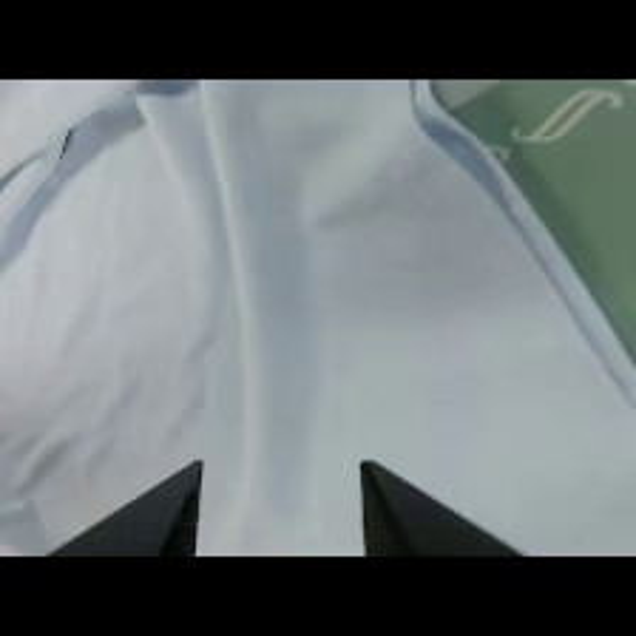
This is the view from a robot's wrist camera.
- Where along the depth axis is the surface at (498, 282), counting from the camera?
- 23.0 centimetres
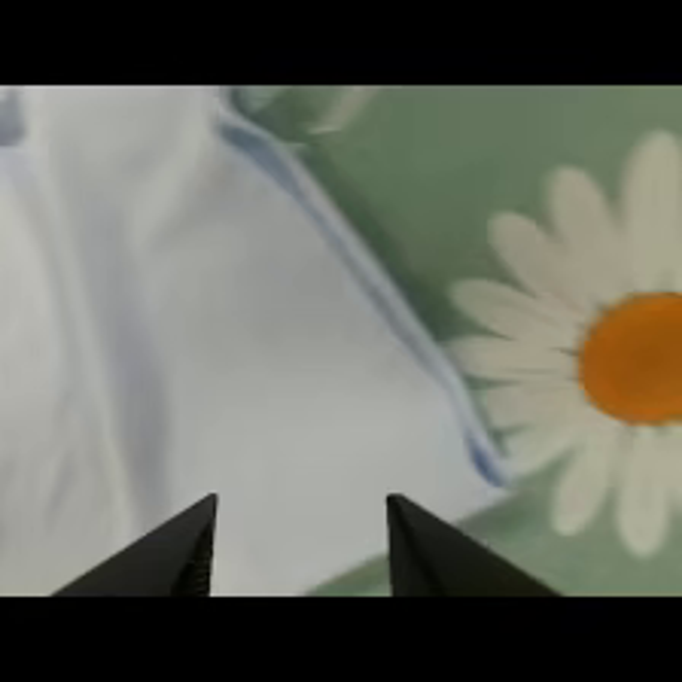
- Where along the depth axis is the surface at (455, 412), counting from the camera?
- 24.3 centimetres
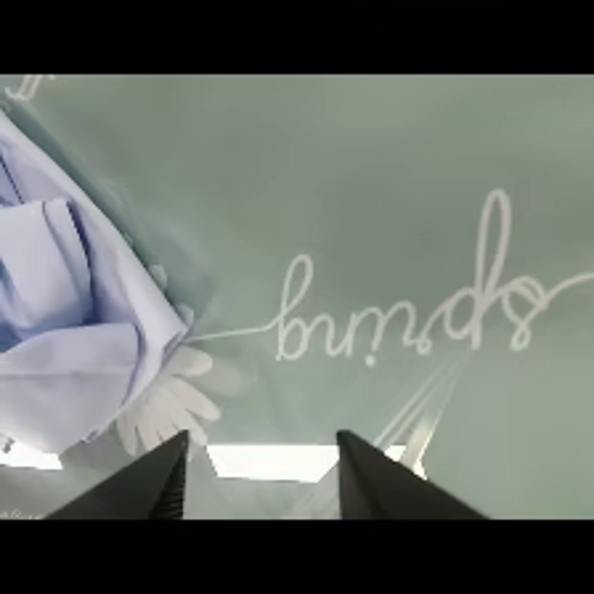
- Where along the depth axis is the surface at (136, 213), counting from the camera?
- 24.8 centimetres
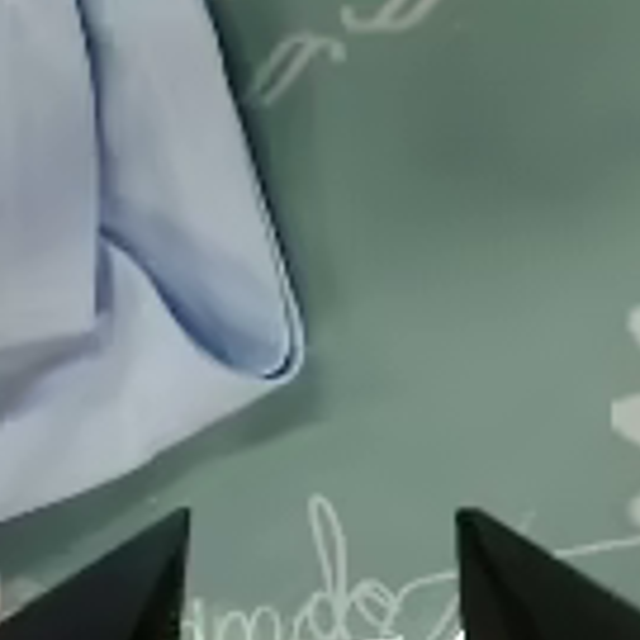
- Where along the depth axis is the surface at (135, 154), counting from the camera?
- 25.8 centimetres
